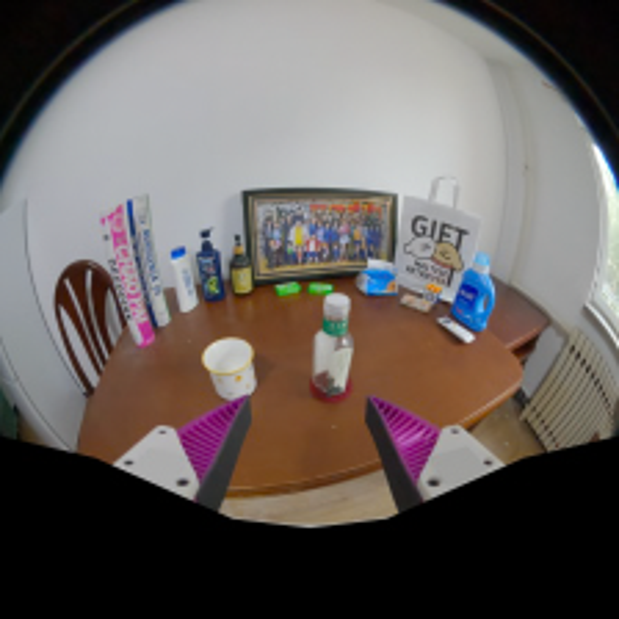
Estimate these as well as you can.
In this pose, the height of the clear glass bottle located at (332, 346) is 8.4 in.
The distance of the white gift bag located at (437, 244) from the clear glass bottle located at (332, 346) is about 24.8 in.
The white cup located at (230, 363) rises 3.7 in from the work surface.
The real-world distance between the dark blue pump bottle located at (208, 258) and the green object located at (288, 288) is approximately 11.1 in.
